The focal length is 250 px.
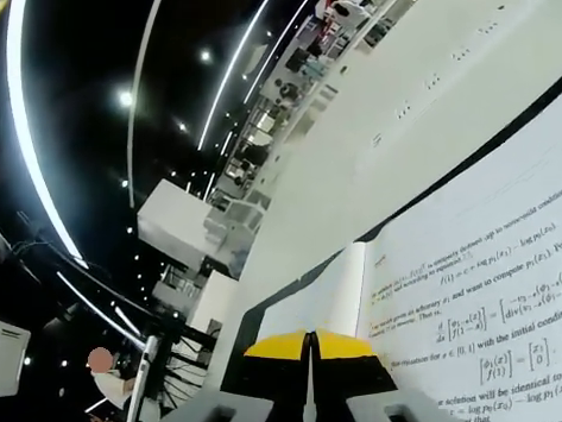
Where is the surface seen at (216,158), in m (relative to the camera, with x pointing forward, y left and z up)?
(5.145, 1.369, 1.111)

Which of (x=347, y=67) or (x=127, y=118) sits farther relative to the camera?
(x=127, y=118)

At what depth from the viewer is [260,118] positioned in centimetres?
503.8

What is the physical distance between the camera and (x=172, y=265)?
182.72 inches

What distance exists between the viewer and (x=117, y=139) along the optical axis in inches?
115.03

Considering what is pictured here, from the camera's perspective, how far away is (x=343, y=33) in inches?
134.53

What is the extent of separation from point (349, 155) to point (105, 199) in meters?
4.22

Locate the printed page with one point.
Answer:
[522, 290]

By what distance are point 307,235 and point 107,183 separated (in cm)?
404.7

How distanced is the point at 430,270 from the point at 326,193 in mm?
224

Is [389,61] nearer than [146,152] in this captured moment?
Yes

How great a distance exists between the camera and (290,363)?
7.8 cm

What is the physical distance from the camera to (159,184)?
4657 millimetres

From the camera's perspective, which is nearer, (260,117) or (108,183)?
(108,183)

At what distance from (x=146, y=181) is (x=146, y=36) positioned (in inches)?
109.77

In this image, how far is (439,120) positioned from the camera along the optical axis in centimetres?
14.2

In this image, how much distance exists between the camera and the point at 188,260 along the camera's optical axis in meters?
4.44

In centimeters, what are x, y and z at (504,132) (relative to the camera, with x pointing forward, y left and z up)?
(7.9, -10.3, 3.9)
